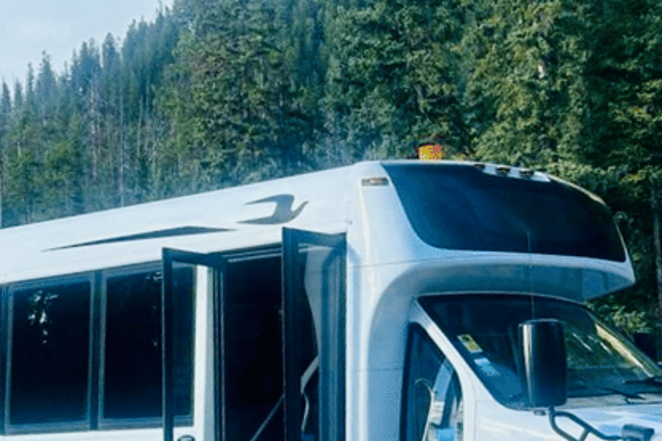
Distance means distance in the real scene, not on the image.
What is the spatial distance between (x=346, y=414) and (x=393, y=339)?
52 centimetres

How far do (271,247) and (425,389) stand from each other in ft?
4.44

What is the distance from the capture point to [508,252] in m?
9.11

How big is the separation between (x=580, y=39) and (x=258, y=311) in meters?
44.0

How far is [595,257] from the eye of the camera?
32.3 ft

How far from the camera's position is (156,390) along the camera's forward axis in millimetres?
9620

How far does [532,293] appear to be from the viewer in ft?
29.6

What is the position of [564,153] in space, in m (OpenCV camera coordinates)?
(7.96, -2.28, 50.84)

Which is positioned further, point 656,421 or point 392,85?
point 392,85

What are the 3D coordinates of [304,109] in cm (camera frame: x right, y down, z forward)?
(-114, -482, 6384)

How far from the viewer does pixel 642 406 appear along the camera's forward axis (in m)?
8.36

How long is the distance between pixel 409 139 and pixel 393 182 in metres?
42.6

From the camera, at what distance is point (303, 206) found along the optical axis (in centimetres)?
916

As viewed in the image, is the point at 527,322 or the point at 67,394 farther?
the point at 67,394

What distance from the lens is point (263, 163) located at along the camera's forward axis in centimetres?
6073

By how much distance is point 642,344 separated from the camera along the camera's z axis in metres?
10.7

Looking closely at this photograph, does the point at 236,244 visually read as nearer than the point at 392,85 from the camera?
Yes

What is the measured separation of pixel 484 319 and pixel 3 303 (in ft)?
12.8

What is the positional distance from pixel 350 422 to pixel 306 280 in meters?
0.90

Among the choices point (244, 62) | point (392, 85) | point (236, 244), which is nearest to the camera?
point (236, 244)

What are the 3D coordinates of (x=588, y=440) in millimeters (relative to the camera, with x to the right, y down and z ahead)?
(1355, 1159, 7811)

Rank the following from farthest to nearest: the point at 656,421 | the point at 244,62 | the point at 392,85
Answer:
the point at 244,62, the point at 392,85, the point at 656,421

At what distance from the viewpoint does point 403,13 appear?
53.0 m
